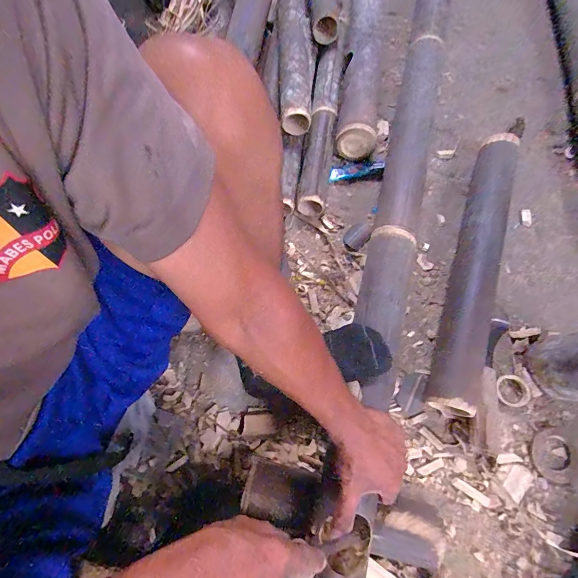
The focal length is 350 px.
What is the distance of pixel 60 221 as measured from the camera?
18.8 cm

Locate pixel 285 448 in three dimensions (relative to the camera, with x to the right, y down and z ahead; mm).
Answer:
(-7, 263, 565)

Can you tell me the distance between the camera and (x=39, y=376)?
281mm

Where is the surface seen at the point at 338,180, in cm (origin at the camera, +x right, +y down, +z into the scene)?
(10.8, -23.8, 78.1)

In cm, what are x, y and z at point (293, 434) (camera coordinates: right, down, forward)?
(0.6, 24.0, 57.0)

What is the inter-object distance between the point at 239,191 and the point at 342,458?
339 mm

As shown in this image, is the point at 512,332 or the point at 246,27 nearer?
the point at 512,332

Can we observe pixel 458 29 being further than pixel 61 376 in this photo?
Yes

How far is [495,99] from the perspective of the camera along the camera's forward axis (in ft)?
3.143

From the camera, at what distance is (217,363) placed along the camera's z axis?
2.026 feet

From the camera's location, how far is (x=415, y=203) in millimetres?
758

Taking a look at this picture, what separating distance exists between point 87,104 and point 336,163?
0.686m

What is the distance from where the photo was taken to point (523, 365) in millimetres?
600

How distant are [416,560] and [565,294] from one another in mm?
566

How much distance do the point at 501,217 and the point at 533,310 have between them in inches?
8.31

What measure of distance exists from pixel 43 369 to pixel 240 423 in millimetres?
361

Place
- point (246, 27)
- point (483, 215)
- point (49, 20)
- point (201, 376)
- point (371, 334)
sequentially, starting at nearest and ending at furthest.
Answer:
point (49, 20), point (371, 334), point (201, 376), point (483, 215), point (246, 27)

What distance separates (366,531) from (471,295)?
435 mm

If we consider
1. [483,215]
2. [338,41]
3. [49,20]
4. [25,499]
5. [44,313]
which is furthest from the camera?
[338,41]

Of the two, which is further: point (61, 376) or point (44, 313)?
point (61, 376)

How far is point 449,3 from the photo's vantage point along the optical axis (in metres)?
0.727

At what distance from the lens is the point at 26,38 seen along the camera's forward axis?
133 millimetres

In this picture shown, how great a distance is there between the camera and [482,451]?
1.853 ft
